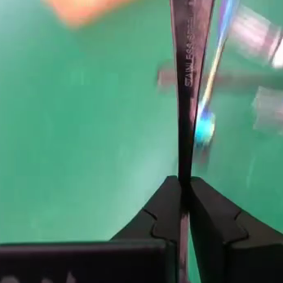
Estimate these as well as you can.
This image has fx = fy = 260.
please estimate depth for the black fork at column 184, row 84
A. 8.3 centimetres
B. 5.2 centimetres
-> A. 8.3 centimetres
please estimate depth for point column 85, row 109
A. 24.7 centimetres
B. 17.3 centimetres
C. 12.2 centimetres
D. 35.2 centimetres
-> A. 24.7 centimetres
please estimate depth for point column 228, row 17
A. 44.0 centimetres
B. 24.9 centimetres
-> B. 24.9 centimetres
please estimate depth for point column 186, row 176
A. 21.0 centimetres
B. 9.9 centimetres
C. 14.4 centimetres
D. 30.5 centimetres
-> B. 9.9 centimetres
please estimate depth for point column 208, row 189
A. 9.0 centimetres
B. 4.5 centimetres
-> A. 9.0 centimetres
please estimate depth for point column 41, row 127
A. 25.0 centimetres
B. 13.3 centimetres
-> A. 25.0 centimetres
